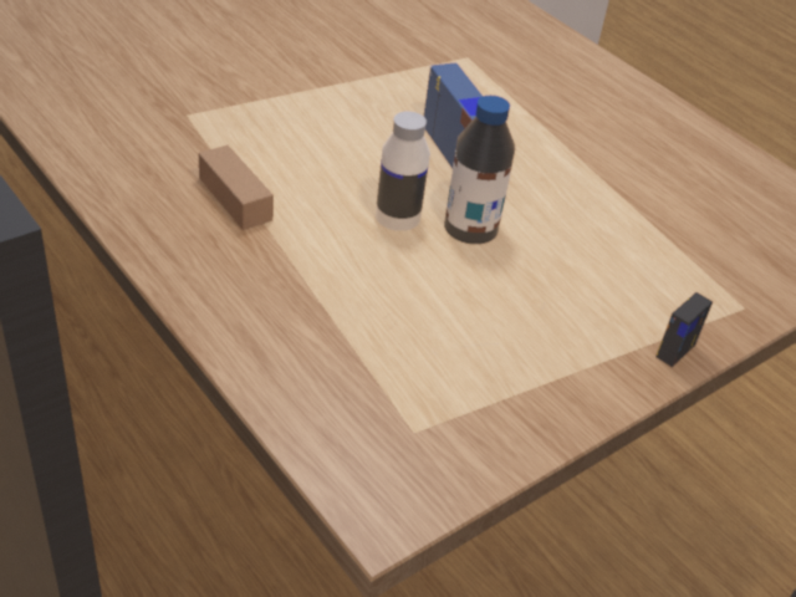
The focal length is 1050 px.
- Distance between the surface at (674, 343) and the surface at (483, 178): 9 inches
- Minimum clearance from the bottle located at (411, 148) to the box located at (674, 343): 10 inches
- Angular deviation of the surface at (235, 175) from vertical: 90°
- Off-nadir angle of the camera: 48°
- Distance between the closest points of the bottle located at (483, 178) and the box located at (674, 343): 8 inches
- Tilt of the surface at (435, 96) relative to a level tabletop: 90°
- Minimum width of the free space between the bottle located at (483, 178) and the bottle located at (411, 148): 1 inch
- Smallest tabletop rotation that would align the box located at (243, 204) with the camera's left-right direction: 56°
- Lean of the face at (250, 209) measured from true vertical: 1°
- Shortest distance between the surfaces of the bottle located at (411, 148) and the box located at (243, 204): 4 inches
